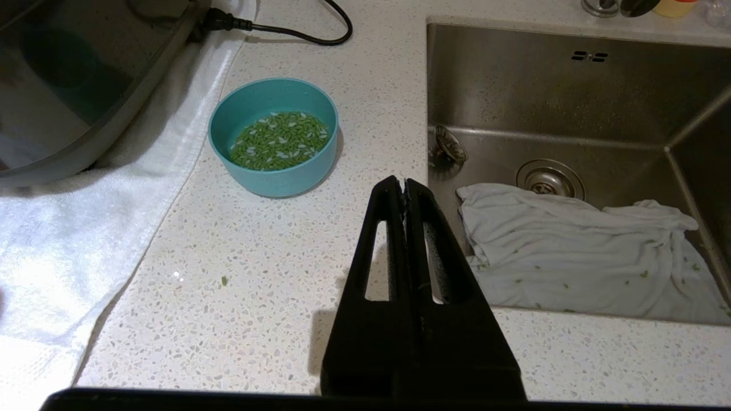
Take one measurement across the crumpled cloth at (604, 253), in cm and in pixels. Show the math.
Real size ≈ 36.7 cm
Edge pixels: (468, 242), (705, 262)
Size in the image = √((705 − 468)² + (262 − 242)²) = 238 px
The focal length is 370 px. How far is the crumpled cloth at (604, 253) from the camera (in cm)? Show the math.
Depth = focal length × real size / size in the image = 370 × 36.7 / 238 = 57.1 cm
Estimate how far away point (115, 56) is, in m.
0.288
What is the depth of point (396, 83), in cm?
42.5
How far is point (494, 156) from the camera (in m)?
0.639
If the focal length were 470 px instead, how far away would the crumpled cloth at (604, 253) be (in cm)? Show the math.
Depth = focal length × real size / size in the image = 470 × 36.7 / 238 = 72.5 cm
